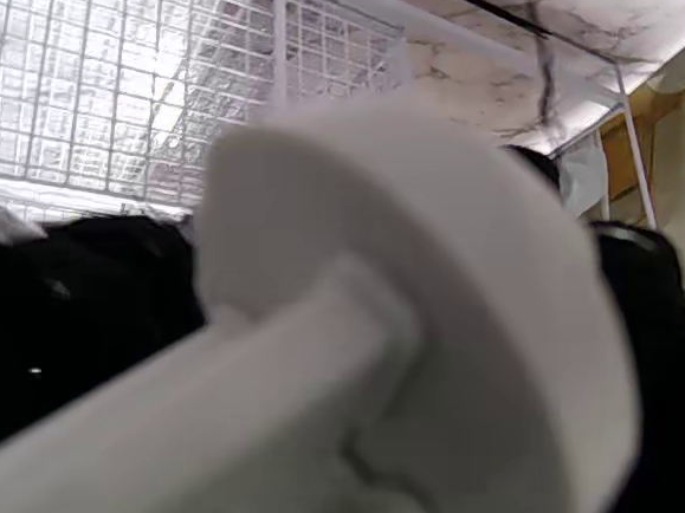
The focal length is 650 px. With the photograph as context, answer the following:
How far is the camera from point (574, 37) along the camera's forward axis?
412 millimetres

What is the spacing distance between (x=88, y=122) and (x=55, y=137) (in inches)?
1.00

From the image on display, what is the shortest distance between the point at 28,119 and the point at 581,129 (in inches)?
16.30

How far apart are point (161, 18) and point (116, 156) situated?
6.87 inches

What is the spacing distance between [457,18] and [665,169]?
0.442 metres

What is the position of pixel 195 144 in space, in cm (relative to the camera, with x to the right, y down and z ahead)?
(-10.9, -8.6, 53.5)

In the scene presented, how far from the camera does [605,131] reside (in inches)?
32.81

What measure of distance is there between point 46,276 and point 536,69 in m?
0.390

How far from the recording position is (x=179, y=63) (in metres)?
0.441

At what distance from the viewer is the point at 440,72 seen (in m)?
0.451

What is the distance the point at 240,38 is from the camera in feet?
1.365

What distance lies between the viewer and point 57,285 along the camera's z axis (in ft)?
0.351

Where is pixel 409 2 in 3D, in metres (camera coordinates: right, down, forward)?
(0.041, -0.149, 0.383)

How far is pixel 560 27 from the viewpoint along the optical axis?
1.328ft

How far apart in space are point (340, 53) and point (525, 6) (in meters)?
0.118

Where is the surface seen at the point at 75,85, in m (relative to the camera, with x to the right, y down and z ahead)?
(-0.168, -0.111, 0.462)

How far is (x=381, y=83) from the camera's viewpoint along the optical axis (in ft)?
1.320

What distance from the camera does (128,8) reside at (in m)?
0.396
